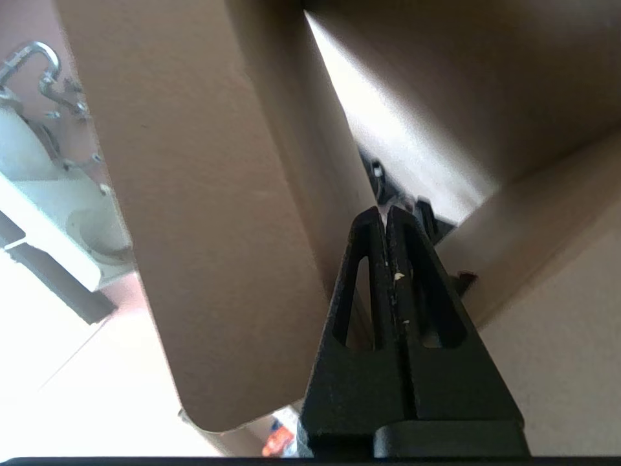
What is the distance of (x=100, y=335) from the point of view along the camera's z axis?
1.67 m

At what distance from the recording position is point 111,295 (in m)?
1.65

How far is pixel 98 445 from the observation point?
66.52 inches

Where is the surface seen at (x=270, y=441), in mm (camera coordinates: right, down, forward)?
(-141, 756, 1522)

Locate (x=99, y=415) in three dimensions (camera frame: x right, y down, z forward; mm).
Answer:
(-817, 714, 1694)

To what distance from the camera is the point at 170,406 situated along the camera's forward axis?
164.7 cm

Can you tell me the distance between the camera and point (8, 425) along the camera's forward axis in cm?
173.5

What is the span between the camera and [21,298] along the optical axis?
167.2cm

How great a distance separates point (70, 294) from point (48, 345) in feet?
0.84

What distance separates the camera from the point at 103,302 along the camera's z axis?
1.65 metres

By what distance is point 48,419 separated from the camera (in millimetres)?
1720

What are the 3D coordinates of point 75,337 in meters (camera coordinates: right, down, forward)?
(-0.895, 0.401, 1.674)

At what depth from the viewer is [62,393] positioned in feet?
5.59
